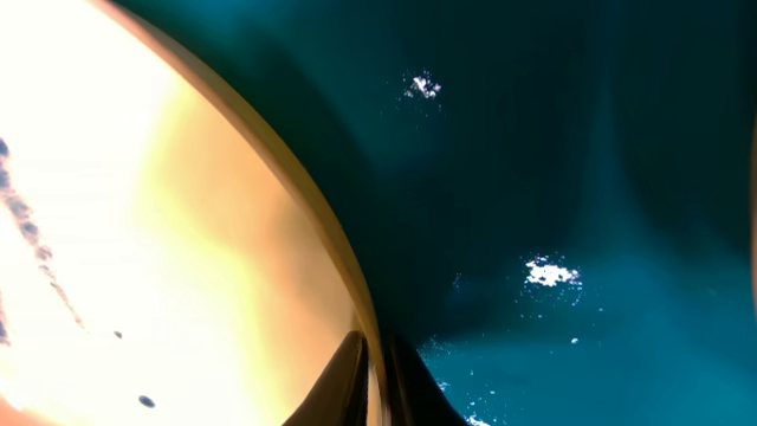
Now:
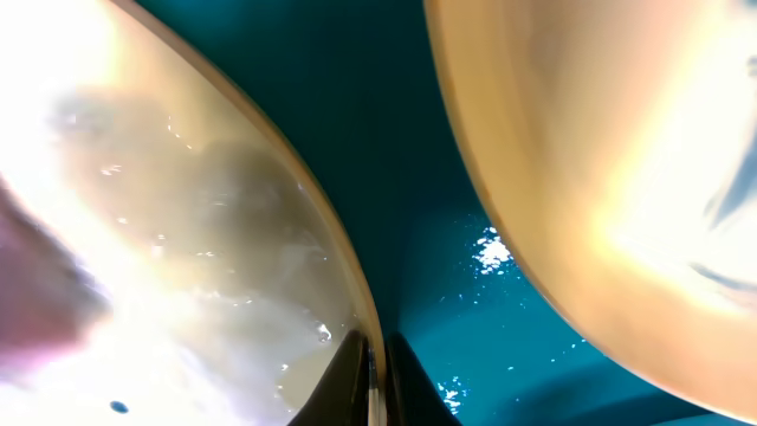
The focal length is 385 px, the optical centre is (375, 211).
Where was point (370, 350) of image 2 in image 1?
on the gripper
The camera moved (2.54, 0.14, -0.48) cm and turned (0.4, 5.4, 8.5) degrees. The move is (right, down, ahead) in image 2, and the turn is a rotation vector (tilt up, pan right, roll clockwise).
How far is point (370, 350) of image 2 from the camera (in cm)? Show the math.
Same point in image 1: it moves with the camera, so can't triangulate
Estimated depth ≈ 8.9 cm
